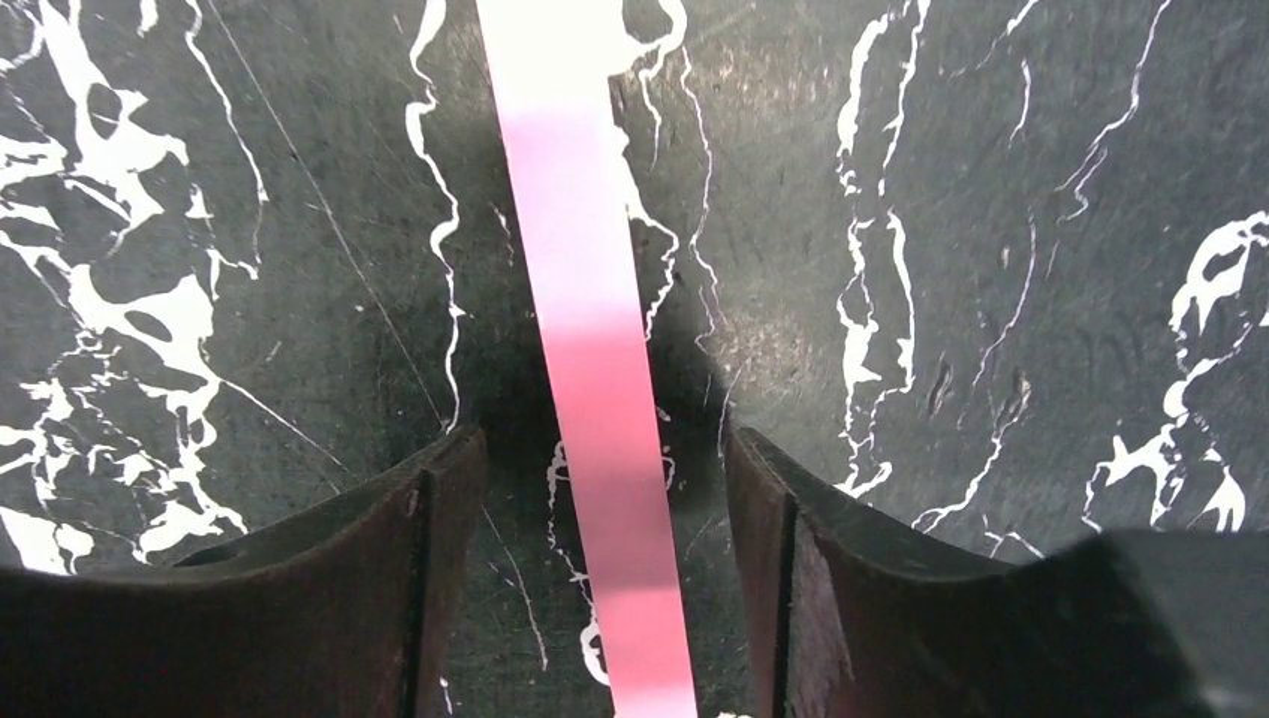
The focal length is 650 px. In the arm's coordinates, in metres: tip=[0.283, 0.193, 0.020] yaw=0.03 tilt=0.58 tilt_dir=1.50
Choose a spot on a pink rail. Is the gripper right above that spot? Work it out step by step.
Pink rail: at (591, 344)
Where the gripper would land: (600, 432)
Error right in the picture ≈ -0.001 m
Error up in the picture ≈ 0.021 m
Picture right, in the arm's axes = (cos(yaw), sin(yaw)) = (cos(0.03), sin(0.03)) = (1.000, 0.030)
Picture up, in the arm's axes = (-sin(yaw), cos(yaw)) = (-0.030, 1.000)
Move = error right × picture right + error up × picture up = -0.001 × (1.000, 0.030) + 0.021 × (-0.030, 1.000) = (-0.002, 0.021) m
New position = tip + move = (0.283, 0.193) + (-0.002, 0.021) = (0.281, 0.214) m
Length of the move = √((-0.002)² + 0.021²) = 0.021 m
Lined up (within 0.02 m)? 0.021 ≥ 0.02, so no
